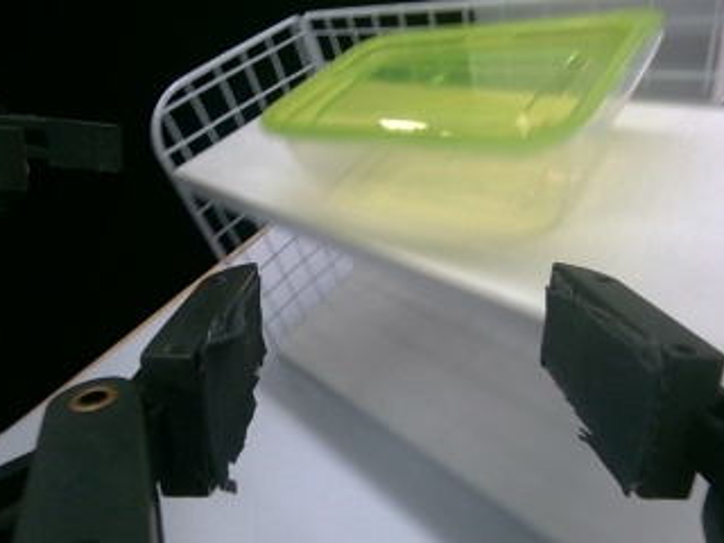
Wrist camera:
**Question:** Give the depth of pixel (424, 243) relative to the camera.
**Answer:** 0.218 metres.

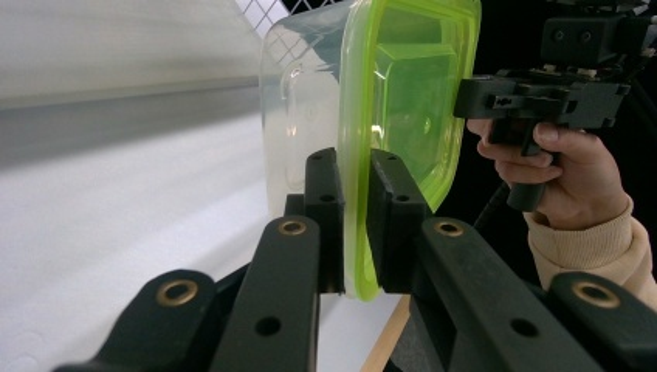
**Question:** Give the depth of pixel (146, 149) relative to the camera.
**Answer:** 0.254 metres.

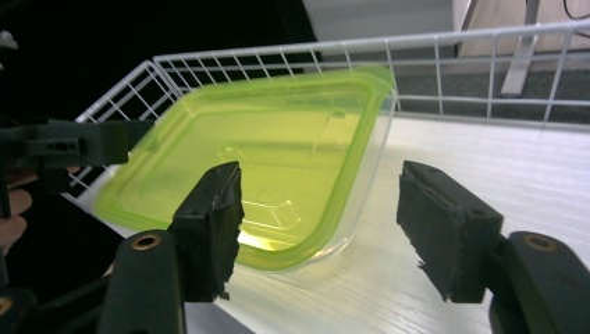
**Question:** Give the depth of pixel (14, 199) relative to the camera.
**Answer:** 0.204 metres.

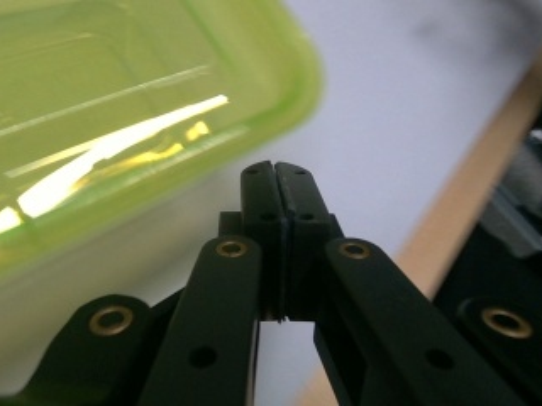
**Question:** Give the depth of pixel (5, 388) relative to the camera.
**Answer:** 0.092 metres.

